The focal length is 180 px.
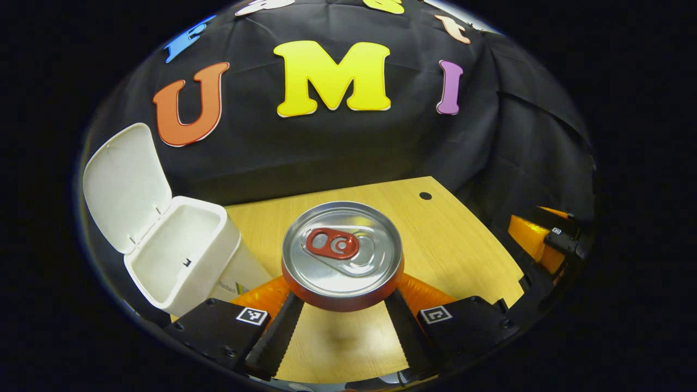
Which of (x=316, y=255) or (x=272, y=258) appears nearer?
(x=316, y=255)

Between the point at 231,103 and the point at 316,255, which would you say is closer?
the point at 316,255

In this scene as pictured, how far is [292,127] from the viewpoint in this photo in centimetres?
44.5

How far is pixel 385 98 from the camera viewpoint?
1.475 ft

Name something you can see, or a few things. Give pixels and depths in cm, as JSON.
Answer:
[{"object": "desktop", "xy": [452, 239], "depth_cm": 44.5}]

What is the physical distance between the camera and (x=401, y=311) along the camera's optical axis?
0.258 feet

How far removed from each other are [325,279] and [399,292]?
0.054 metres

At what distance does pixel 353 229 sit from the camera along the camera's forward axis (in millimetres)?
103

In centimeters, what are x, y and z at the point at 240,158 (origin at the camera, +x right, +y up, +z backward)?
(-32.4, 14.7, -44.8)

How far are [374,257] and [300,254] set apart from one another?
42mm

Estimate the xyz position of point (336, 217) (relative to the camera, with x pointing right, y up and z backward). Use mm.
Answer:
(-6, -12, -107)

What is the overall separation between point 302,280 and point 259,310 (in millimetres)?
33

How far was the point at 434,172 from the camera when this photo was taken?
70.5 cm

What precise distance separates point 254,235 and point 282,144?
33.6cm

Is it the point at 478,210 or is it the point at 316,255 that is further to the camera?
the point at 478,210

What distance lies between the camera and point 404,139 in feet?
1.831

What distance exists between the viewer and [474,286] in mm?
309

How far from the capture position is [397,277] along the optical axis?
0.300 feet
